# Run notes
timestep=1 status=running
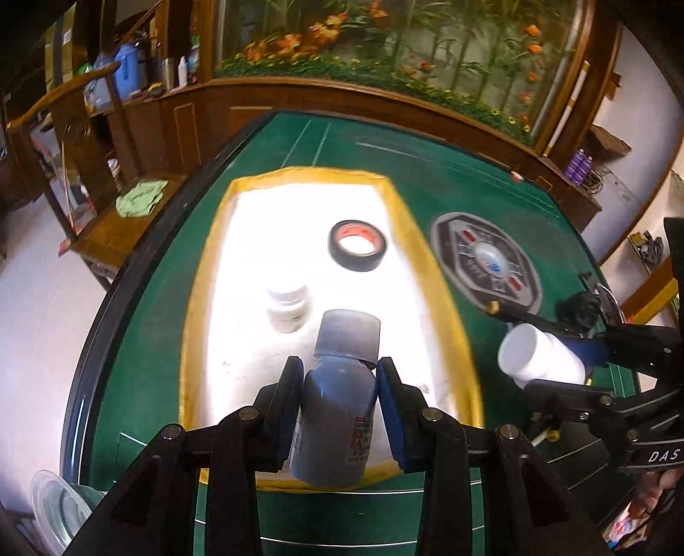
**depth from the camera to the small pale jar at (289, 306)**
Somewhere near 17.8 cm.

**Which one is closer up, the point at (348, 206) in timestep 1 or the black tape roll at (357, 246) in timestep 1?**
Should be the black tape roll at (357, 246) in timestep 1.

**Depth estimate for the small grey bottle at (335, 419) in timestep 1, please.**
Close to 9.5 cm.

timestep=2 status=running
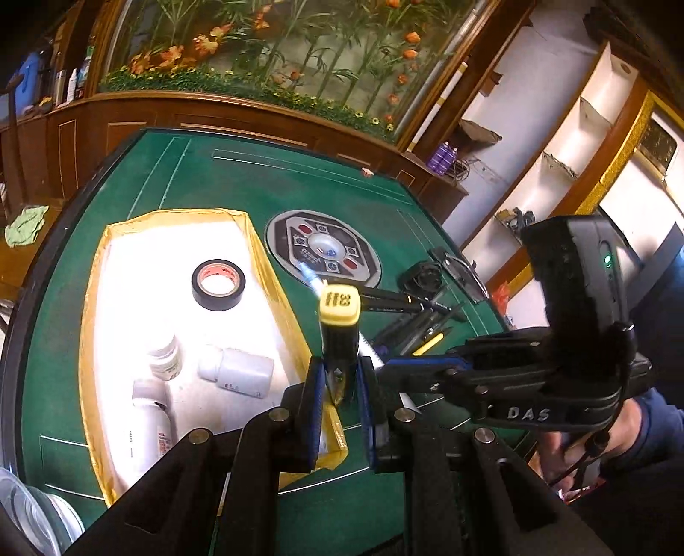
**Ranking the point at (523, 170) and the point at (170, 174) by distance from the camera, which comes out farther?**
The point at (523, 170) is the farther one.

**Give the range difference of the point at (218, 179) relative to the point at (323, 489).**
Roughly 22.2 cm farther from the camera.

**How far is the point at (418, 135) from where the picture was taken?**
I'd say 148.1 cm.

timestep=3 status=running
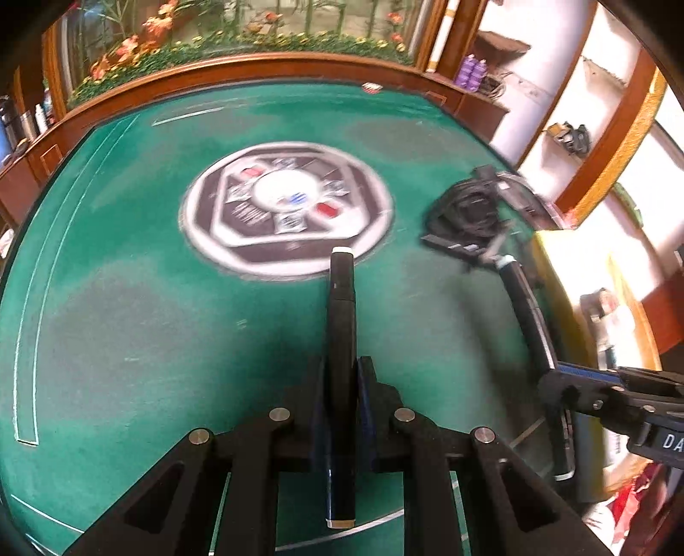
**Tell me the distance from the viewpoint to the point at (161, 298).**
Roughly 15.4 cm.

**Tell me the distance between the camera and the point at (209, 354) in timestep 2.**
The camera is 19.2 cm from the point at (209, 354) in timestep 2.

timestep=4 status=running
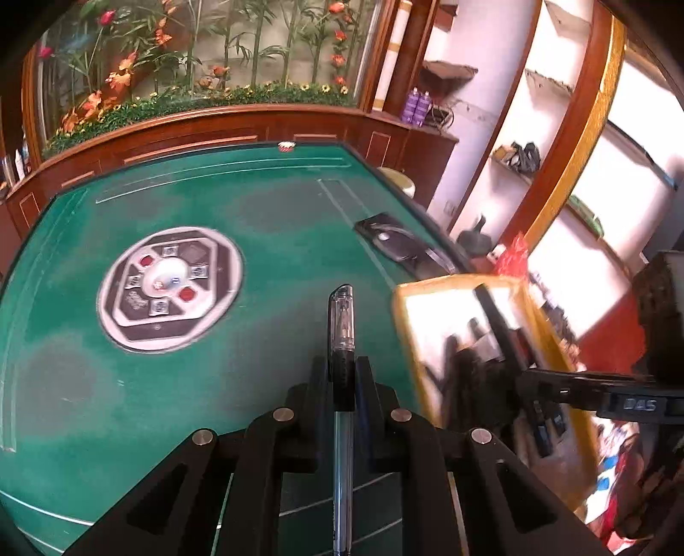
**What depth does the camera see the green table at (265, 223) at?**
Roughly 35.4 cm.

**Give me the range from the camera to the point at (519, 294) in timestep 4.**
The camera is 29.2 cm from the point at (519, 294) in timestep 4.

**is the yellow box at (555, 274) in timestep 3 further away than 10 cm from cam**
yes

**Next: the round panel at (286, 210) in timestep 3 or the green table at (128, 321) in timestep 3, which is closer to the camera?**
It's the green table.

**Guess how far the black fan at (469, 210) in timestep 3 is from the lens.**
About 18.7 cm from the camera.

